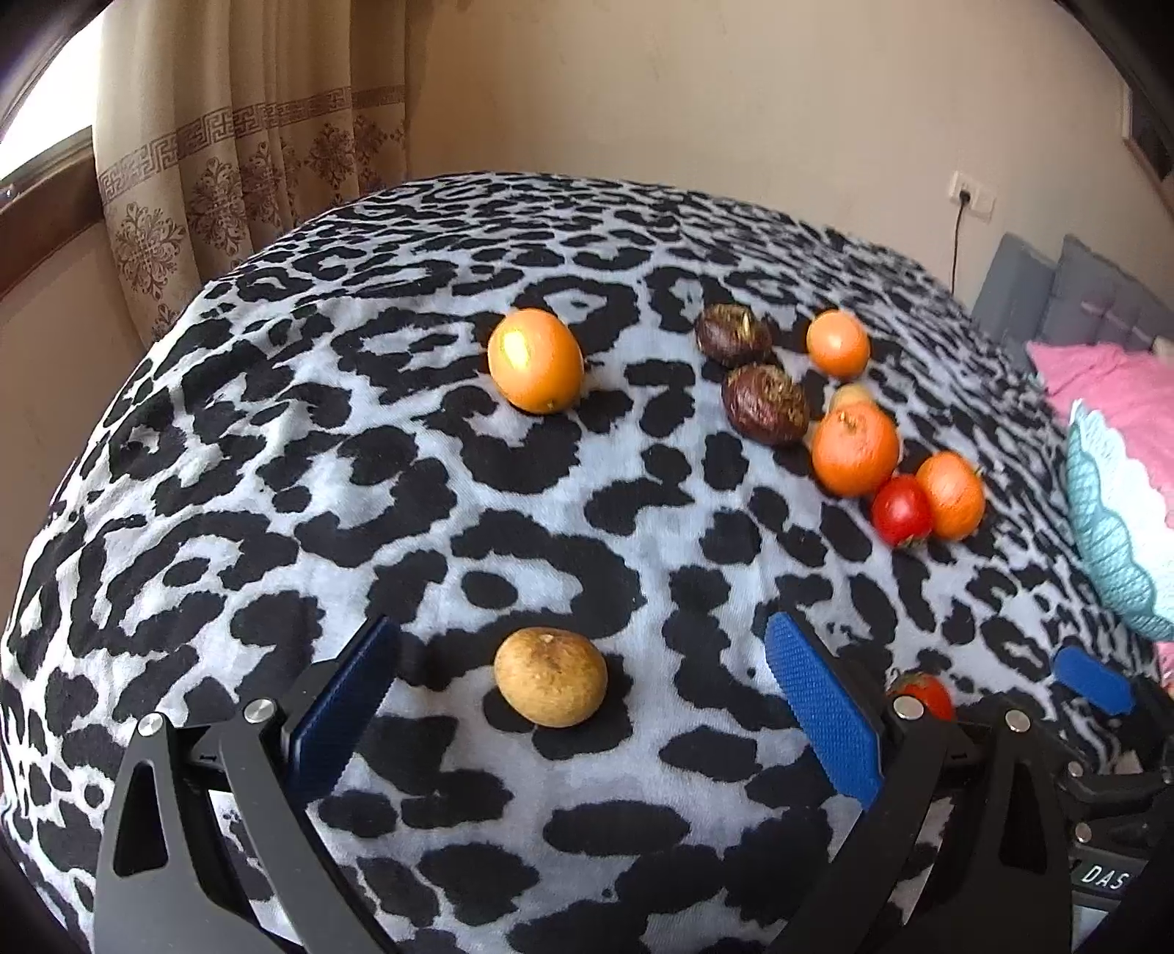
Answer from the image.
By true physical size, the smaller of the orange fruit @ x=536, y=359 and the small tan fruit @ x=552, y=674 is the small tan fruit.
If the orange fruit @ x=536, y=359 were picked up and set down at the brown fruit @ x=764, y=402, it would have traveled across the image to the right.
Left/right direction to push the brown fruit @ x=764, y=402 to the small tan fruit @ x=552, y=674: left.
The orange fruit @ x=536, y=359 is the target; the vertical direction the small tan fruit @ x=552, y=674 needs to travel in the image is up.
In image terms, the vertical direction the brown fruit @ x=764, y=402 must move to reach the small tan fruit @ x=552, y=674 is down.
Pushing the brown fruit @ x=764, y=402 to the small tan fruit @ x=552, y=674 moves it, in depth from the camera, closer
